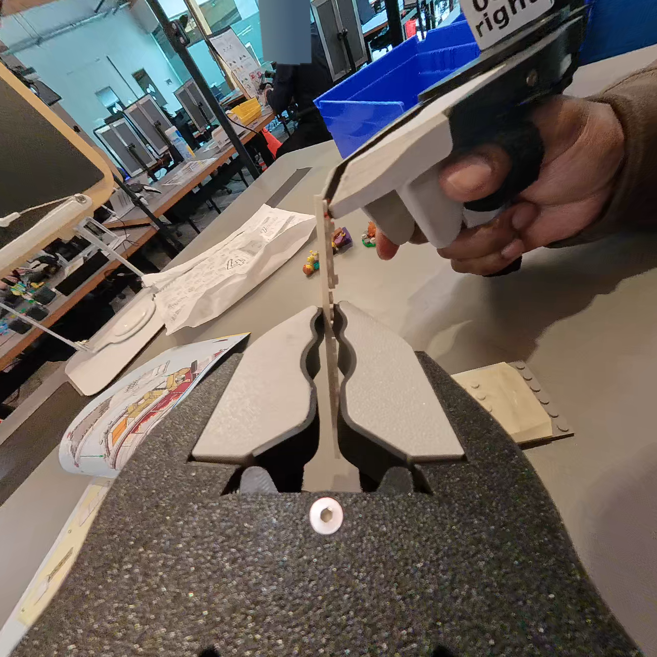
- please estimate depth for the spot at x=102, y=308
(in mm) Return JSON.
- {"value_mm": 1432}
- depth of the spot at x=246, y=136
(in mm) Return JSON.
- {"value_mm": 1815}
- What distance is the spot at x=31, y=35 from the camera at? (in mm) Return JSON.
- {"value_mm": 4765}
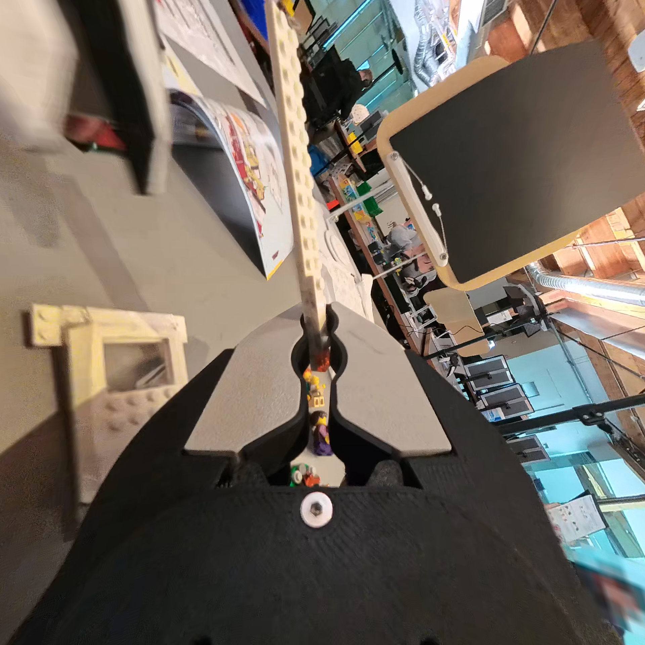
- please estimate depth for the spot at x=354, y=294
(in mm) Return JSON.
- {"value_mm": 461}
- depth of the spot at x=16, y=609
(in mm) Return JSON.
- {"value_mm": 82}
- What distance is the spot at x=596, y=226 from the camera at? (in mm) Return JSON.
- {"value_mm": 4064}
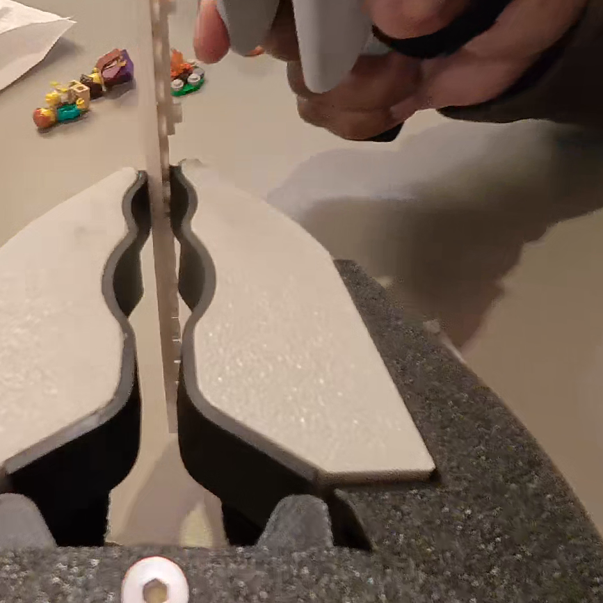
- please estimate depth for the spot at x=156, y=487
(in mm) Return JSON.
- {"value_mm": 197}
- depth of the spot at x=569, y=307
(in mm) Return JSON.
- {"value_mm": 256}
- What distance is the spot at x=168, y=245 from the camera at? (in mm) Return JSON.
- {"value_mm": 129}
